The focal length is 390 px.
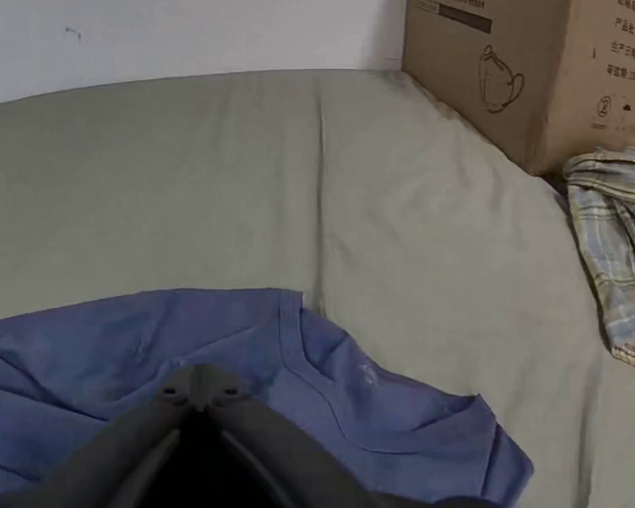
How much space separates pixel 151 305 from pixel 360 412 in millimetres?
205

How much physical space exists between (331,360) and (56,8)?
1040 mm

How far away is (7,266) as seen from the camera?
344 mm

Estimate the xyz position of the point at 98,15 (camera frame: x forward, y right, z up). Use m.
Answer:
(0.743, -0.525, 0.614)

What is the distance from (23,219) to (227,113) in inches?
17.19

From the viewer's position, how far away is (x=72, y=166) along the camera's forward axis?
52.0 centimetres

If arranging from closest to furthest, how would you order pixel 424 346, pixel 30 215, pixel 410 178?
pixel 424 346 < pixel 30 215 < pixel 410 178

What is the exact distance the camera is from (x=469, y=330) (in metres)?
0.364

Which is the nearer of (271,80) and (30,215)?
(30,215)

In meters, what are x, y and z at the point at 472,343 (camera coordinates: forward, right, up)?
(0.353, 0.149, -0.084)

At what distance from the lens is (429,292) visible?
1.300 ft

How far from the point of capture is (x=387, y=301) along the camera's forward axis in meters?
0.381

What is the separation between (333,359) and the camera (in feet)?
1.013

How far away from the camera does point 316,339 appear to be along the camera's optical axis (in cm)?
32.5

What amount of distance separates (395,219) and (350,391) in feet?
0.829

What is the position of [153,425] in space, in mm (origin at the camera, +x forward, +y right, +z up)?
(77, -34, -40)

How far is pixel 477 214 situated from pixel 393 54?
735 millimetres

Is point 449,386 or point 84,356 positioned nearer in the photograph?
point 84,356

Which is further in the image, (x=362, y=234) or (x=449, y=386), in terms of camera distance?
(x=362, y=234)

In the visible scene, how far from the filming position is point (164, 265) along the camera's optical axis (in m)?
0.382

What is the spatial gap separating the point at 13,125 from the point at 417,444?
939 mm

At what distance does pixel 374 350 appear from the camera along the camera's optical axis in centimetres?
33.6

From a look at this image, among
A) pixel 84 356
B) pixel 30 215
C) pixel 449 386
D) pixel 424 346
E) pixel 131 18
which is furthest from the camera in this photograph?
pixel 131 18
